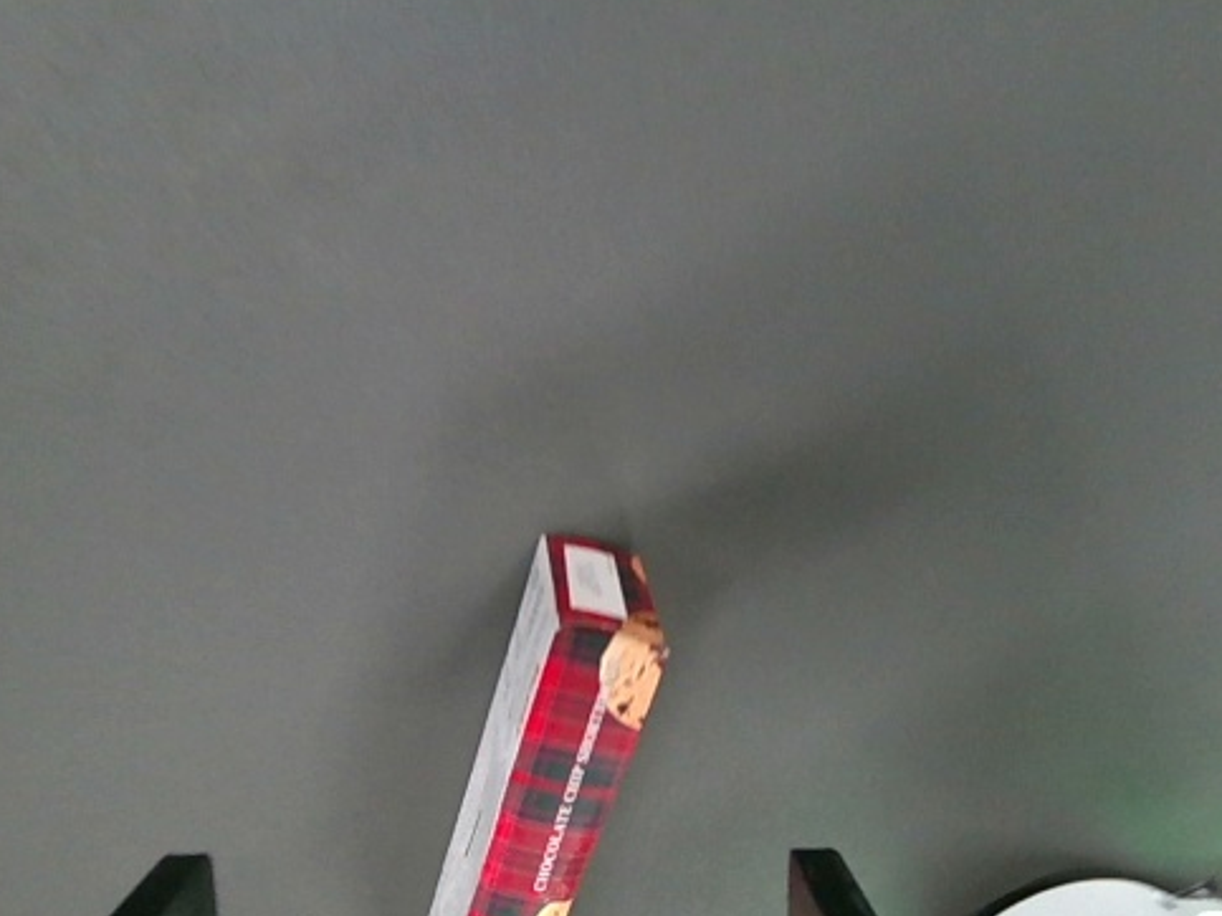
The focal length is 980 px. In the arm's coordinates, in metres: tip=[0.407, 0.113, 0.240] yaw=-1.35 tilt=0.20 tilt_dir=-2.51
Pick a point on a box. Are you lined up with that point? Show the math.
Box: pixel (530, 823)
Going straight down, the gripper lands at: (481, 467)
Gap right in the picture ≈ 0.013 m
Gap up in the picture ≈ -0.107 m
Picture right, in the arm's axes = (cos(yaw), sin(yaw)) = (cos(-1.35), sin(-1.35)) = (0.219, -0.976)
Picture up, in the arm's axes = (-sin(yaw), cos(yaw)) = (0.976, 0.219)
Move = gap right × picture right + gap up × picture up = 0.013 × (0.219, -0.976) + (-0.107) × (0.976, 0.219) = (-0.102, -0.036) m
New position = tip + move = (0.407, 0.113) + (-0.102, -0.036) = (0.305, 0.077) m
Distance to move = √((-0.102)² + (-0.036)²) = 0.108 m
Lined up (within 0.02 m)? 0.108 ≥ 0.02, so no
